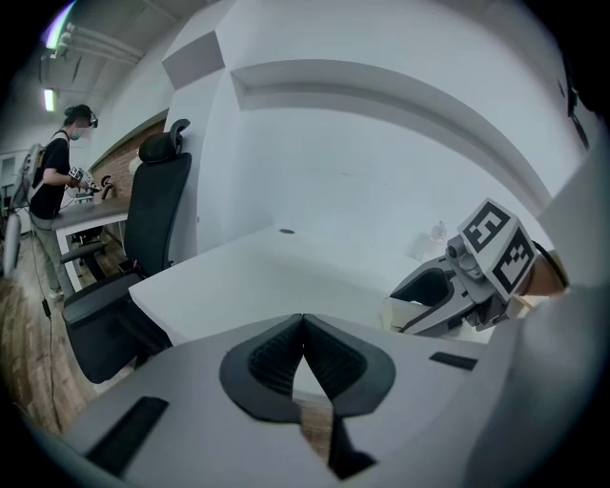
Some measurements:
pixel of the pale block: x=404, y=311
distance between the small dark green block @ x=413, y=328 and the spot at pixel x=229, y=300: small dark green block not visible
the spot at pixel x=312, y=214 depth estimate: 64.6 centimetres
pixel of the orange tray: not visible
